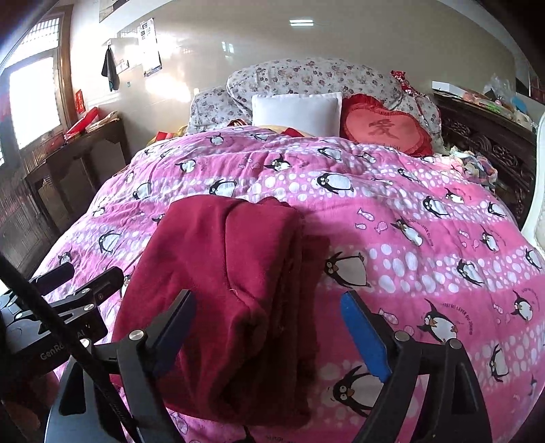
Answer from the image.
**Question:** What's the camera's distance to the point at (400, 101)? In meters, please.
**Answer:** 0.707 m

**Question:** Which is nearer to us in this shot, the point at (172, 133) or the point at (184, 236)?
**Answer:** The point at (184, 236)

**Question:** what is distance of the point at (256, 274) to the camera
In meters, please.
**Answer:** 0.159 m

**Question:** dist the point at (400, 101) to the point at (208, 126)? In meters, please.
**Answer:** 0.986 m

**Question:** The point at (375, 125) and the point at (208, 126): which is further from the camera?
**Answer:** The point at (208, 126)

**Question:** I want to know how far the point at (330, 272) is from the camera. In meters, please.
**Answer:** 0.217 m

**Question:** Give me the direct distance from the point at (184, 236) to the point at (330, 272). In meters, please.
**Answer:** 0.164 m

